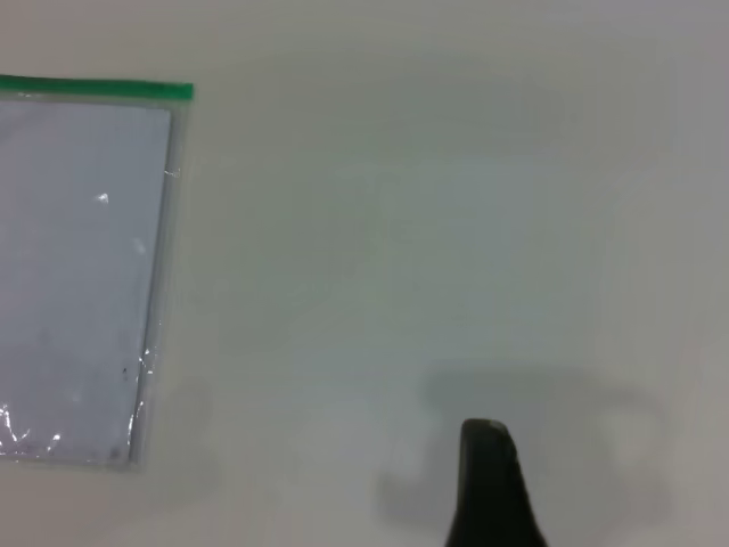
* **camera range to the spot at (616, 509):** 39.1 centimetres
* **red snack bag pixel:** not in this picture
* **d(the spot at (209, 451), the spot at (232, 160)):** 17.9 centimetres
